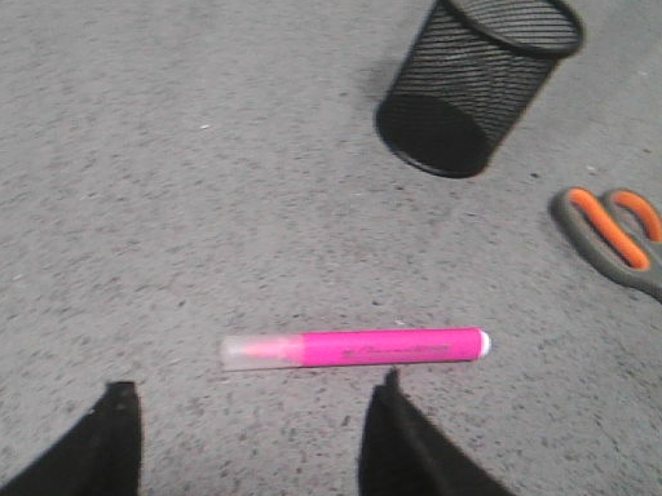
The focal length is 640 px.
**How long does the pen seen at (x=402, y=344) measure from end to end, in centimeters? Round it.**
13 centimeters

**In this image, is the pen seen at (x=402, y=344) narrower than 3 centimeters?**
yes

**Need depth of the pen seen at (x=402, y=344) from the camera. [centimeters] Round it.**
29 centimeters

